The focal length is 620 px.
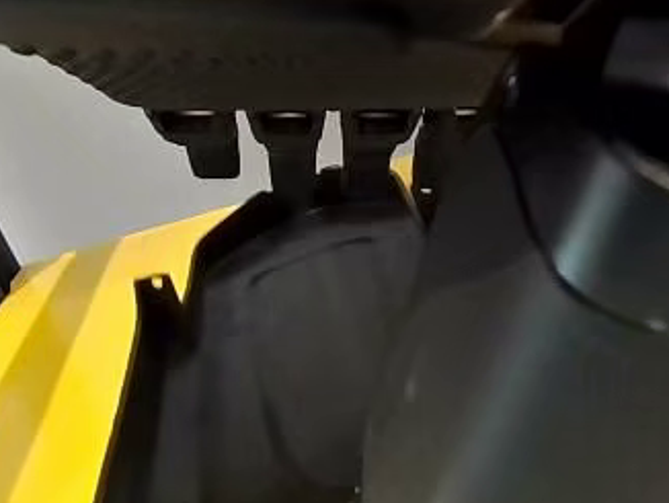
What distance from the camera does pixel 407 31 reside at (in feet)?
0.20

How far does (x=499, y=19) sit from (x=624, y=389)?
3.7 cm

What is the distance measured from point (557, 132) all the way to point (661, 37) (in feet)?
0.04

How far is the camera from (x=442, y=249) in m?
0.07

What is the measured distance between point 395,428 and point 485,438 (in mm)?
16

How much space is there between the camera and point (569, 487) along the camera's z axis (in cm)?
6.4

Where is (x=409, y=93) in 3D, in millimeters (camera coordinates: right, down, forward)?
(10, -21, 83)

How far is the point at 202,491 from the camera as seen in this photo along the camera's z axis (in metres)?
0.17

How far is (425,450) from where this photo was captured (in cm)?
7.2

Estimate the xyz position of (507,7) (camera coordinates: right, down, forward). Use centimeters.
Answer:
(1.6, -2.2, 5.6)

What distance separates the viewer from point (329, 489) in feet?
0.55

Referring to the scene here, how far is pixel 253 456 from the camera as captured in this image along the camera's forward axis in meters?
0.18

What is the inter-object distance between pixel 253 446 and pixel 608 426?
0.449ft

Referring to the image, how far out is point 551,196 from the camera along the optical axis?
5.7 centimetres

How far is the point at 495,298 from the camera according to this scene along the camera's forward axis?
6.3 cm

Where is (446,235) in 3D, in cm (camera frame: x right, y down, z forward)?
(1.3, -0.2, 7.0)
